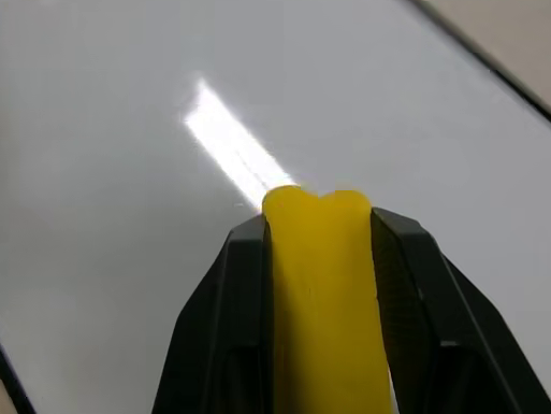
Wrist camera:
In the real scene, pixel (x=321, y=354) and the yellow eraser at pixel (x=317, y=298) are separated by 1.1 cm, point to point.
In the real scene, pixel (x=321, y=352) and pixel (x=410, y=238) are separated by 2.8 cm, point to point.
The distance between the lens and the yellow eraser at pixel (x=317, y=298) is 9.0 cm.
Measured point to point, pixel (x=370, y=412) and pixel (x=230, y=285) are 3.7 cm apart.
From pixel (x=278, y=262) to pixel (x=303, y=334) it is 1.5 cm.
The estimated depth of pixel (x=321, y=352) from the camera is 8.4 cm.
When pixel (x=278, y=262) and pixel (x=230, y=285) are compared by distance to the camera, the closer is pixel (x=230, y=285).
